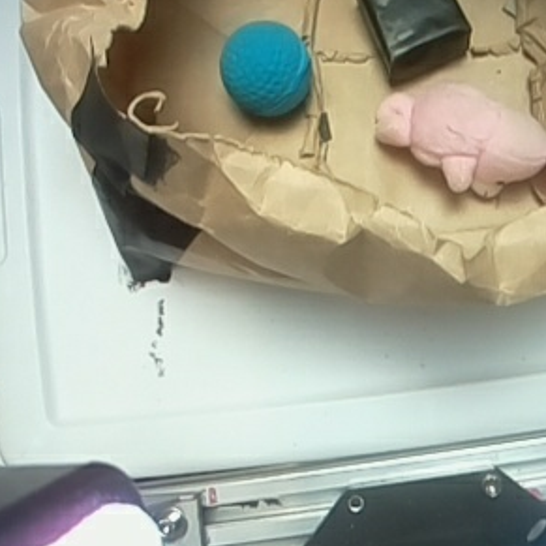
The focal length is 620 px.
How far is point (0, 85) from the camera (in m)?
0.322
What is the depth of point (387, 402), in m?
0.305
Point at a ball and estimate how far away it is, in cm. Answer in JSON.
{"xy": [265, 70], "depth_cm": 28.2}
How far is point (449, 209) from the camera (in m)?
0.303
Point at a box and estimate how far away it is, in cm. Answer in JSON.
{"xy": [415, 12], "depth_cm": 29.2}
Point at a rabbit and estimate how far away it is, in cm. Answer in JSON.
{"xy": [471, 137], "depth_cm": 28.7}
